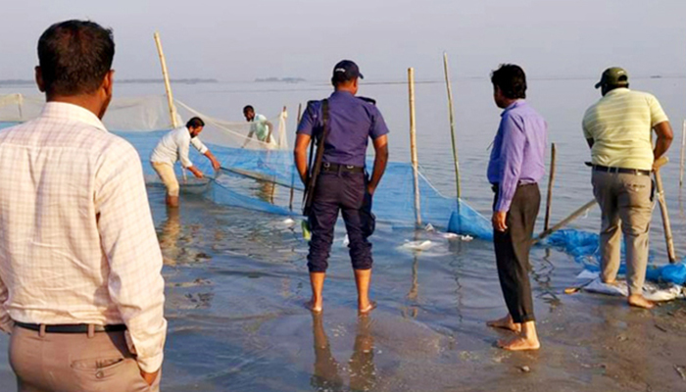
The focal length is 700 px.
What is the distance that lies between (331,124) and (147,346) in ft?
10.5

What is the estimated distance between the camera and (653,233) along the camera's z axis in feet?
30.0

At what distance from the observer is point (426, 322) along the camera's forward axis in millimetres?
5168

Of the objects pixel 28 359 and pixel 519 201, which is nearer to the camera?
pixel 28 359

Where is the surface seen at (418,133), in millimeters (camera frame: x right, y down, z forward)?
(2913, -2386, 26812)

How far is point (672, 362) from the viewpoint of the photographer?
434 cm

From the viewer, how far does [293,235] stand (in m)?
8.45

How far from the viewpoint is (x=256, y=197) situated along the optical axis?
12.2m

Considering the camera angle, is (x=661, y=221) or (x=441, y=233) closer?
(x=441, y=233)

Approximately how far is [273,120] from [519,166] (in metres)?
8.91

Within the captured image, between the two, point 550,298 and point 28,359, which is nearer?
point 28,359

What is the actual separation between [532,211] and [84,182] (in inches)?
128

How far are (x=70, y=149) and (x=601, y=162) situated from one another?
454 cm

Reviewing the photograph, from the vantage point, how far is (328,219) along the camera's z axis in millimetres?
5113

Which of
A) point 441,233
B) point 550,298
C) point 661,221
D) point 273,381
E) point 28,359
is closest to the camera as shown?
point 28,359

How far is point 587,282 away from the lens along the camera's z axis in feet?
20.2

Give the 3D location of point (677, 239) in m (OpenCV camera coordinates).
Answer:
(4.39, 0.57, 9.16)

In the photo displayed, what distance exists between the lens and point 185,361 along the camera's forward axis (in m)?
4.31

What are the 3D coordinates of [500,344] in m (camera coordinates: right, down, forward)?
(1.03, 0.97, 4.57)

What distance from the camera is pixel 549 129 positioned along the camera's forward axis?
26.7 m

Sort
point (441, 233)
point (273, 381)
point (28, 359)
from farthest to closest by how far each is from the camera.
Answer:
point (441, 233) > point (273, 381) > point (28, 359)

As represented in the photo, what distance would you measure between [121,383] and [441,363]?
8.83 feet

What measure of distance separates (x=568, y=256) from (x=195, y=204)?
5758 mm
